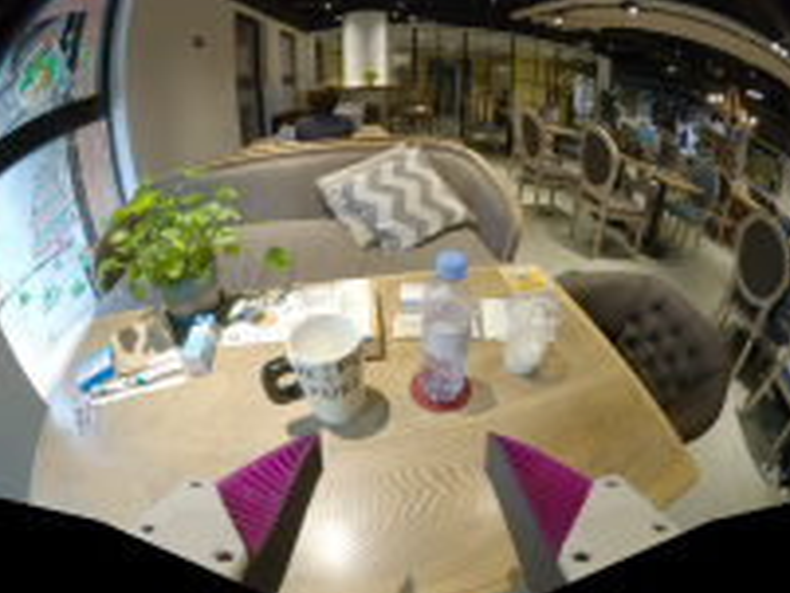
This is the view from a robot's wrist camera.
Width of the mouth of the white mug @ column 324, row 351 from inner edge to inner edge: 3 inches
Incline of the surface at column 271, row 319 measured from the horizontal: 0 degrees
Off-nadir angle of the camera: 54 degrees
